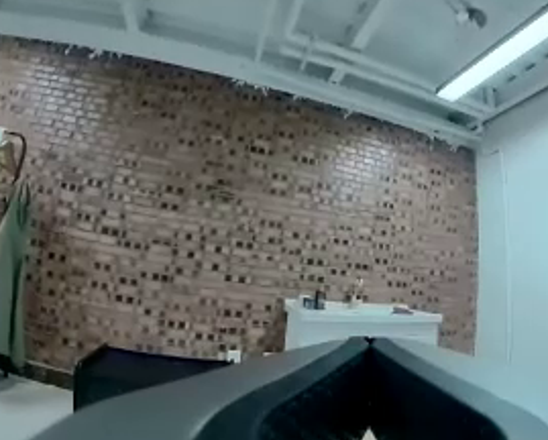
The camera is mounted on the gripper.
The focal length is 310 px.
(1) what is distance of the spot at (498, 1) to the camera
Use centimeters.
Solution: 138.5 cm
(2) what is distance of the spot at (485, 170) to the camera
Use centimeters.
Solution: 251.3 cm
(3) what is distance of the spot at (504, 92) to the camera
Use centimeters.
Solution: 217.0 cm
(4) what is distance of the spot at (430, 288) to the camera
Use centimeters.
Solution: 239.5 cm
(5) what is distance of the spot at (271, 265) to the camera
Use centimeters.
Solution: 224.2 cm
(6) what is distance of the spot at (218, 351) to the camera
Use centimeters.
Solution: 210.3 cm
